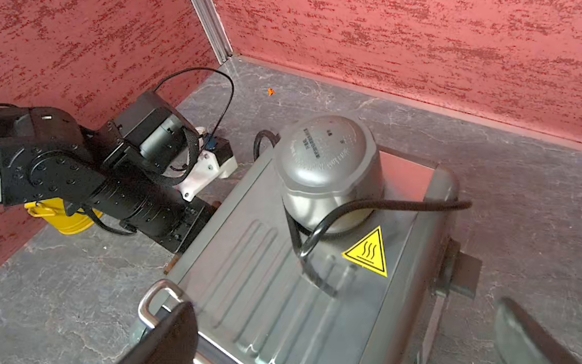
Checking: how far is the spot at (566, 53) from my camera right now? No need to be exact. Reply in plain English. The estimated depth of the spot at (566, 53) from the camera is 45 cm.
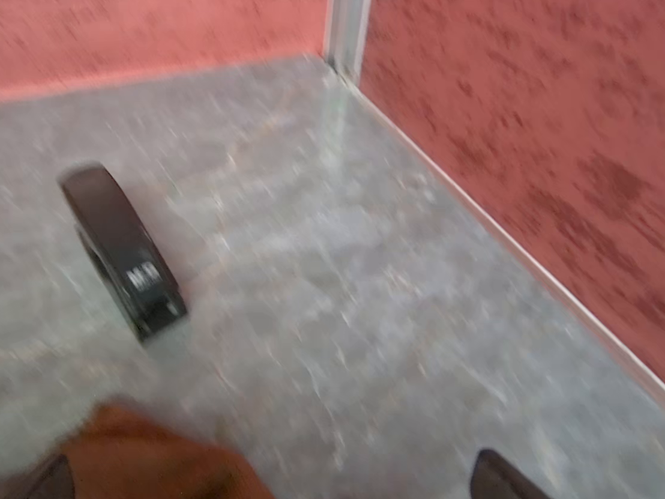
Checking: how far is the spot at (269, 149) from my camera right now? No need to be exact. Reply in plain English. The estimated depth of the spot at (269, 149) from the camera is 34 cm.
